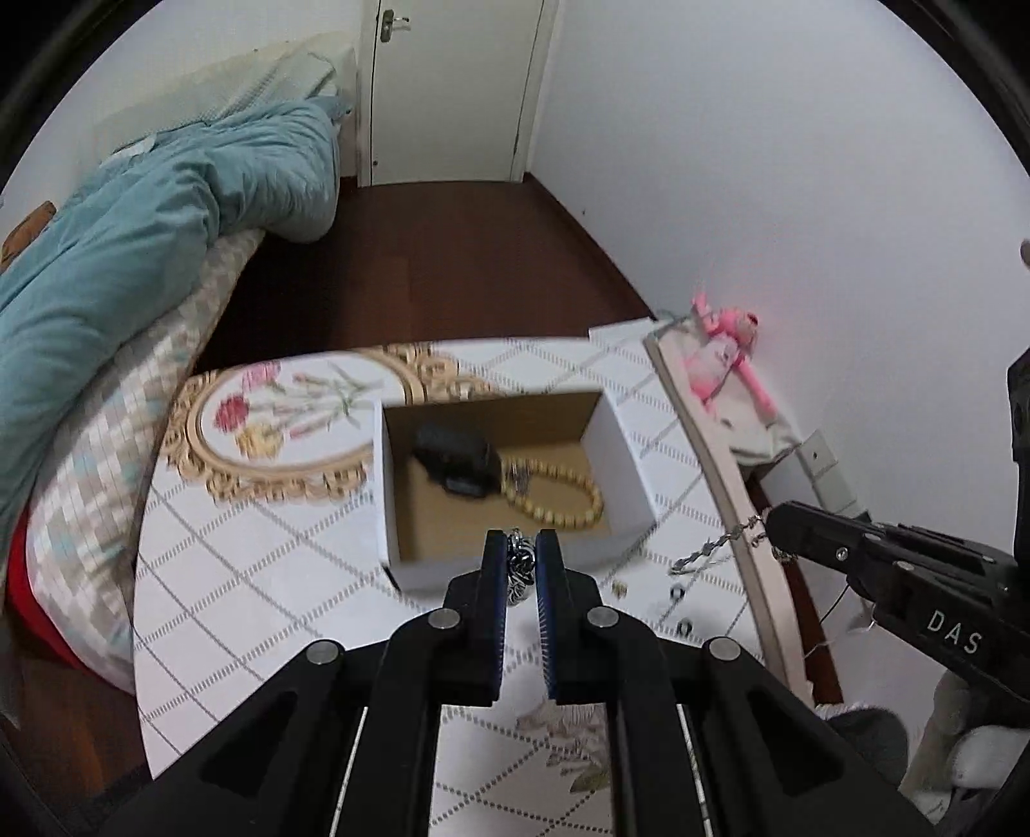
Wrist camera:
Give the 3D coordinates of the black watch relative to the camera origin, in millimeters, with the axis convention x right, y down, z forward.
-41, 17, 282

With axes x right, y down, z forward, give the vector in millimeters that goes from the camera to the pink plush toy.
440, -179, 764

